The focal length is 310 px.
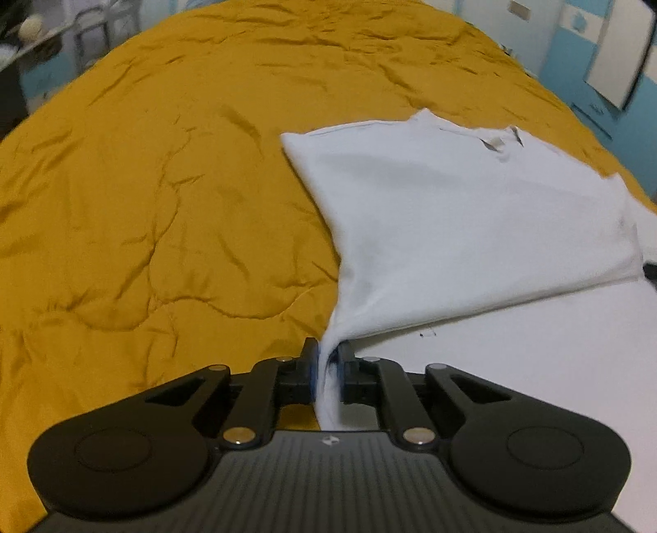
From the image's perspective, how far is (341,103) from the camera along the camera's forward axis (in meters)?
0.364

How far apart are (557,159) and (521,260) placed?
0.307 m

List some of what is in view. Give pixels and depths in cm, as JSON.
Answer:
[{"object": "white cotton T-shirt", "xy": [452, 213], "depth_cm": 23.3}, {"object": "wrinkled mustard-yellow quilted bed cover", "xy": [144, 184], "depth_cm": 23.3}]

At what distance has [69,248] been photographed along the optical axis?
0.602 ft

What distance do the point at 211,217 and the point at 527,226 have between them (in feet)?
0.895

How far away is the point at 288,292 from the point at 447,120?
35.7cm

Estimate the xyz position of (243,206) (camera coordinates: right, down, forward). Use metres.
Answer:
(-0.065, -0.053, 0.225)

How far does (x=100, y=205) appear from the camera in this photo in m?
0.214

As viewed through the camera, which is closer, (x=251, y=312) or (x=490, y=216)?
(x=251, y=312)

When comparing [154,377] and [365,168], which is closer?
[154,377]

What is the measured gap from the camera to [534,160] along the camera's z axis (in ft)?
1.089

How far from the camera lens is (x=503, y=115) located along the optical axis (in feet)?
1.412

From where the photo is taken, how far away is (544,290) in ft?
0.612

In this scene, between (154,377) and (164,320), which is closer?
(154,377)

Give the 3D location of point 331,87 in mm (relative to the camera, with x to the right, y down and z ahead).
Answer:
(4, -287, 404)

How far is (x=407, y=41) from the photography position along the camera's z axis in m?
0.716

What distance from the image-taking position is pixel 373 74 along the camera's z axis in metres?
0.467

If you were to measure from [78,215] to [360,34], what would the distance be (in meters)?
0.984
